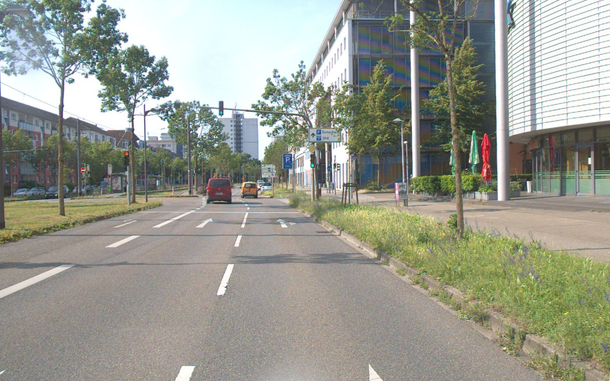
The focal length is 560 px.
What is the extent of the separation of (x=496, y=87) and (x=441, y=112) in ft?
105

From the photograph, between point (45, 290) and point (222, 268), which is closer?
point (45, 290)

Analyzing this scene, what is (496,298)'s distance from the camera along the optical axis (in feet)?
20.9

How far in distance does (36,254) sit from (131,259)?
2.42 meters

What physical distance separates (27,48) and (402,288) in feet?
70.3

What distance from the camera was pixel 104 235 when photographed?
16798 mm

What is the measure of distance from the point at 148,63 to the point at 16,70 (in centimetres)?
1531

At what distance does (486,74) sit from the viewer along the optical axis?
6370cm

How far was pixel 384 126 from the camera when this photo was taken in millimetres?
55333

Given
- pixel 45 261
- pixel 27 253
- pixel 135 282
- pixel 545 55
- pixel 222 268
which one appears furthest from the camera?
pixel 545 55

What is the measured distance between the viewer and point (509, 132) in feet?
94.7

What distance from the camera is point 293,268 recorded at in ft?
33.9

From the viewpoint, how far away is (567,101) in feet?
86.6

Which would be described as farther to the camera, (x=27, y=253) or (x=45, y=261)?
(x=27, y=253)

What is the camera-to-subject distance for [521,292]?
633 cm

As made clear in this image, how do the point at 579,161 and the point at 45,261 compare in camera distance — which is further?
the point at 579,161

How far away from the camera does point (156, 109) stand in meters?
35.8

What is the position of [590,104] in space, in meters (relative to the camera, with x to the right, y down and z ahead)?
(12.98, -3.70, 25.13)

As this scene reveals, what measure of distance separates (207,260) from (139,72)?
90.3ft

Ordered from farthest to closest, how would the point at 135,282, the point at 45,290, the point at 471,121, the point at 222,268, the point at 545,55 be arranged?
the point at 471,121
the point at 545,55
the point at 222,268
the point at 135,282
the point at 45,290

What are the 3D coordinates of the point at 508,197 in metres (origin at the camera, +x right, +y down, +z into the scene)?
(10.57, 0.34, 28.86)

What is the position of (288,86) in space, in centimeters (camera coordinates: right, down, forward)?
(-108, -651, 3653)

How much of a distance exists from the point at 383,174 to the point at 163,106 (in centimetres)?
3247
